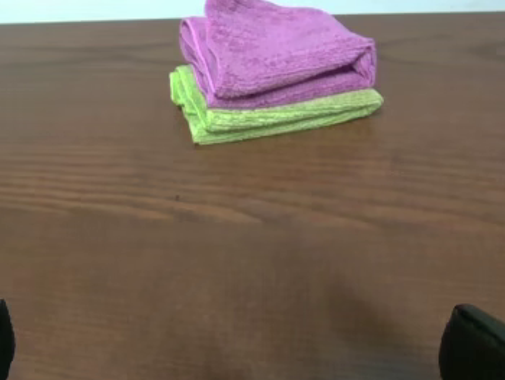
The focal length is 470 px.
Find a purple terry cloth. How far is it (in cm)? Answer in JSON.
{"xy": [274, 57], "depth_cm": 36.8}
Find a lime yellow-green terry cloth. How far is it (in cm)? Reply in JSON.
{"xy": [221, 124], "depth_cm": 37.0}
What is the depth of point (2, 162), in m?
0.398
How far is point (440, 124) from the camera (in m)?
0.384
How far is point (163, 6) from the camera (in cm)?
63.0
